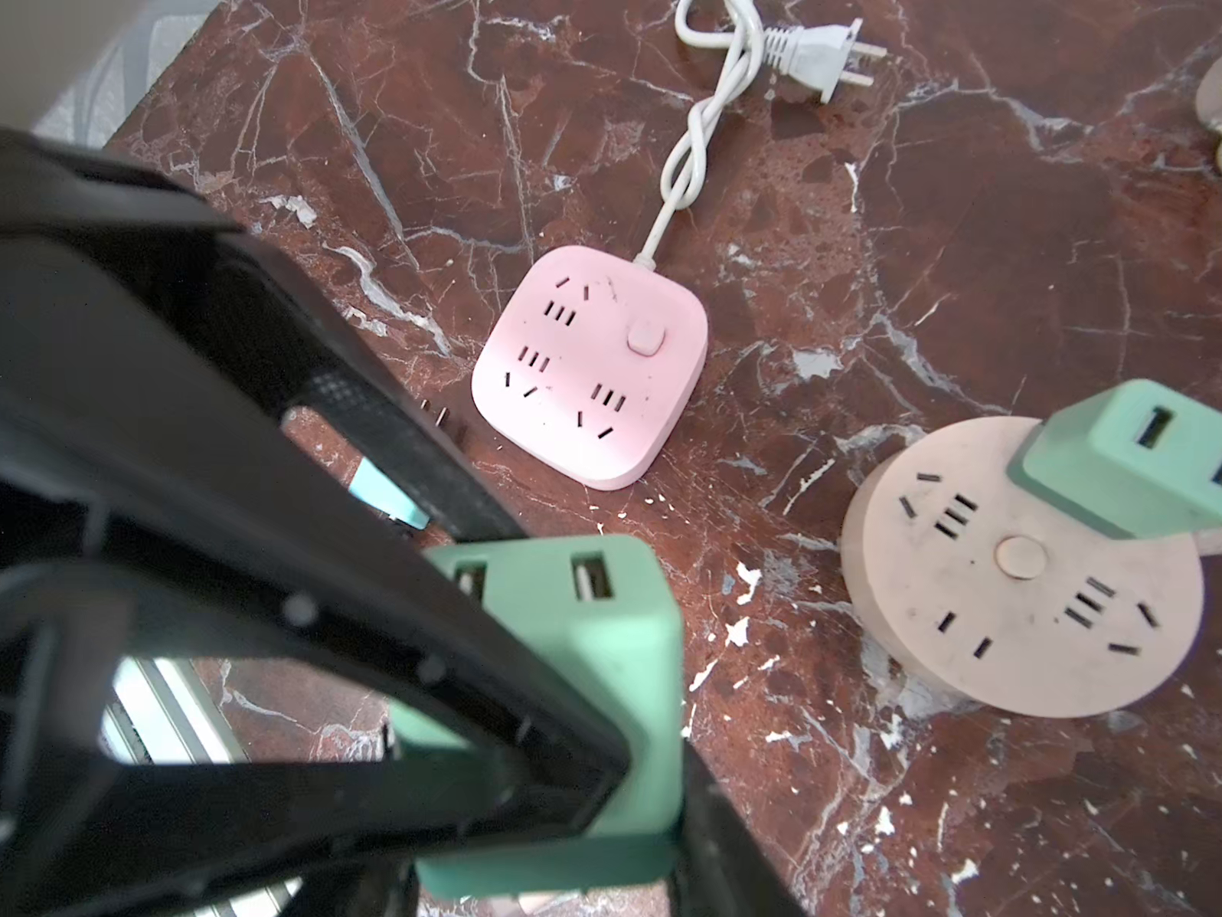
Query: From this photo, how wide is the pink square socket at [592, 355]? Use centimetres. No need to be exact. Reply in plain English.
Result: Edge to edge, the pink square socket at [592, 355] spans 10 centimeters.
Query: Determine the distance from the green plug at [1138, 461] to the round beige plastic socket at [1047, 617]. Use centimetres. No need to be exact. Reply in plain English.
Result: The vector from the green plug at [1138, 461] to the round beige plastic socket at [1047, 617] has a length of 6 centimeters.
